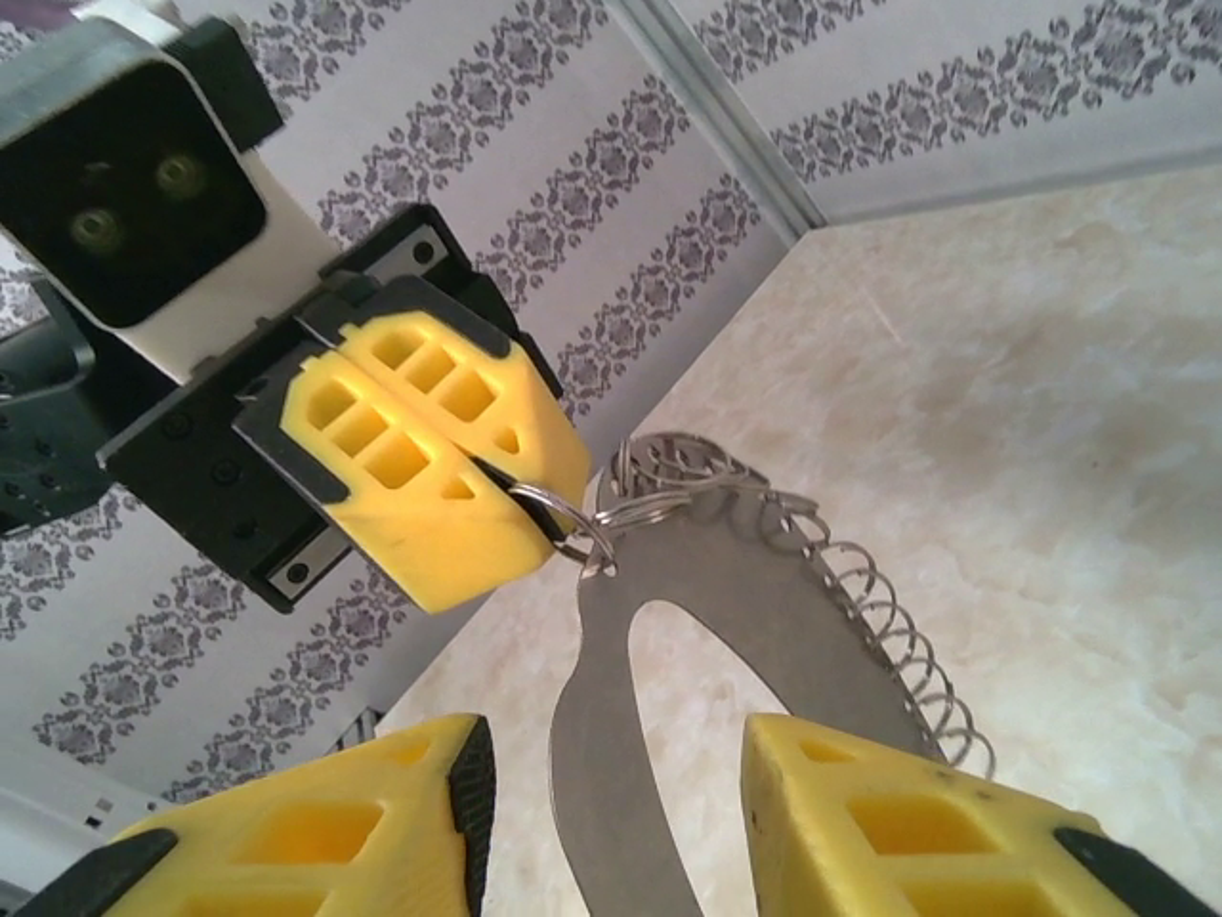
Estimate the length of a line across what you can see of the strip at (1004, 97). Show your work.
Actual span ≈ 6.4 cm
Edge pixels: (991, 48), (1012, 128)
Span in the image = √((1012 - 991)² + (128 - 48)²) = 83 px
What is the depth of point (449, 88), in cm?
72.0
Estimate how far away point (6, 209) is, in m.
0.127
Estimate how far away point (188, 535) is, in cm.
17.4
